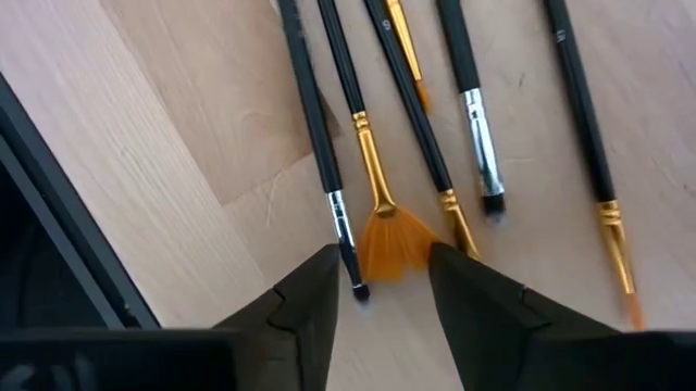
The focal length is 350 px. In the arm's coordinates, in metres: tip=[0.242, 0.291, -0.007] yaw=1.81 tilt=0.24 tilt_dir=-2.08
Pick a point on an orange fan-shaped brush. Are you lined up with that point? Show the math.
Orange fan-shaped brush: pixel (387, 235)
Going straight down, the gripper lands at: (383, 257)
Offset right in the picture ~ 0.002 m
Offset up in the picture ~ 0.008 m
Picture right, in the arm's axes = (cos(yaw), sin(yaw)) = (cos(1.81), sin(1.81)) = (-0.237, 0.972)
Picture up, in the arm's axes = (-sin(yaw), cos(yaw)) = (-0.972, -0.237)
Move = offset right * picture right + offset up * picture up = 0.002 * (-0.237, 0.972) + 0.008 * (-0.972, -0.237) = (-0.008, 0.000) m
New position = tip + move = (0.242, 0.291) + (-0.008, 0.000) = (0.234, 0.291) m
Distance to move = sqrt((-0.008)**2 + 0.000**2) = 0.008 m
Lined up (within 0.02 m)? 0.008 < 0.02, so yes
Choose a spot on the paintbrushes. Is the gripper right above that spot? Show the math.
Paintbrushes: pixel (418, 121)
Going straight down, the gripper lands at: (383, 257)
Offset right in the picture ~ 0.009 m
Offset up in the picture ~ 0.041 m
Picture right, in the arm's axes = (cos(yaw), sin(yaw)) = (cos(1.81), sin(1.81)) = (-0.237, 0.972)
Picture up, in the arm's axes = (-sin(yaw), cos(yaw)) = (-0.972, -0.237)
Move = offset right * picture right + offset up * picture up = 0.009 * (-0.237, 0.972) + 0.041 * (-0.972, -0.237) = (-0.042, -0.001) m
New position = tip + move = (0.242, 0.291) + (-0.042, -0.001) = (0.200, 0.290) m
Distance to move = sqrt((-0.042)**2 + (-0.001)**2) = 0.042 m
Lined up (within 0.02 m)? 0.042 >= 0.02, so no
